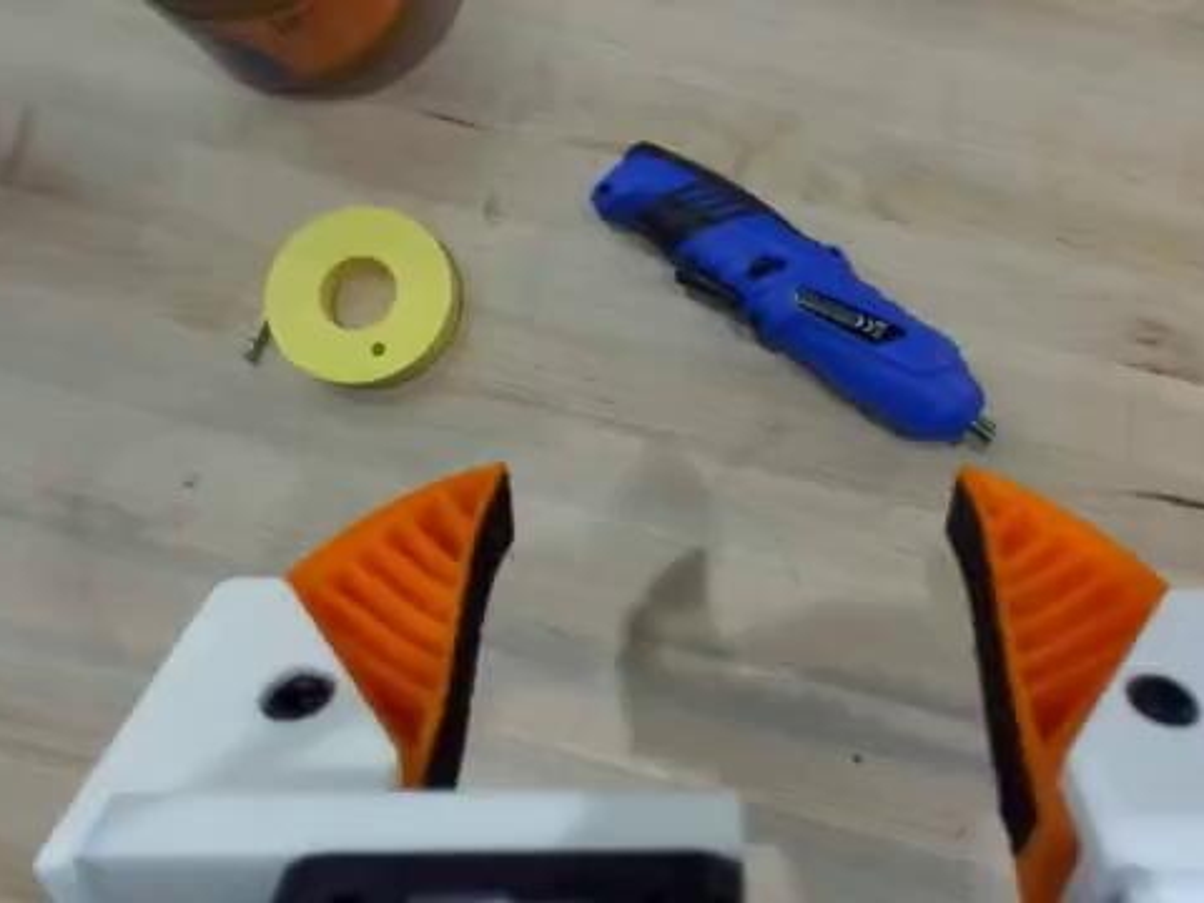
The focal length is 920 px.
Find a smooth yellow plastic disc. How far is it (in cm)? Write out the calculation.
Position in the image: (369, 354)
Opposite edges: (277, 339), (445, 255)
Apparent size = sqrt((445 - 277)**2 + (339 - 255)**2) = 188 px
True size ~ 8.9 cm
Distance from the camera = focal length * true size / apparent size = 920 * 8.9 / 188 = 43.6 cm
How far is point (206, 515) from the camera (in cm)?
43.6
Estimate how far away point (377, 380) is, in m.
0.434
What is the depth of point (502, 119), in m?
0.471
